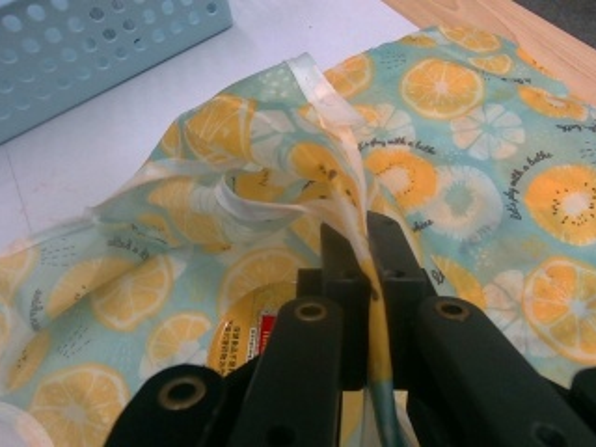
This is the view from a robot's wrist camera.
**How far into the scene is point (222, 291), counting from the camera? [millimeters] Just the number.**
219

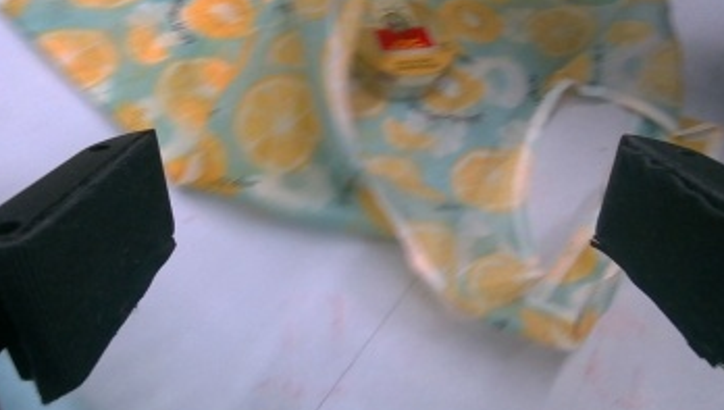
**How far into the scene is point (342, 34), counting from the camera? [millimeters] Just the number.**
212

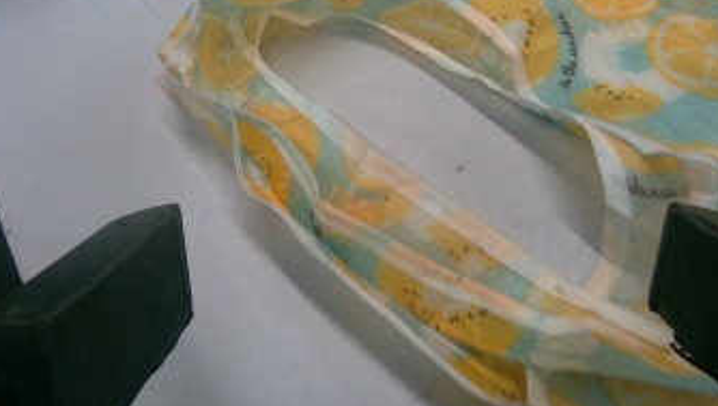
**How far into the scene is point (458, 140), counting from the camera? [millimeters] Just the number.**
186

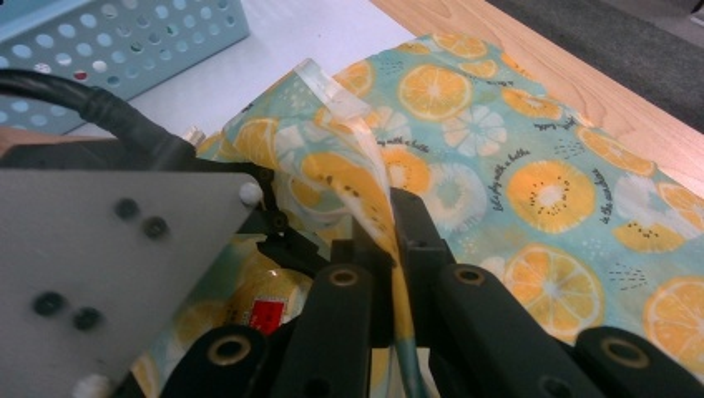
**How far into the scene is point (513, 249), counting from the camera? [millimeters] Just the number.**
208

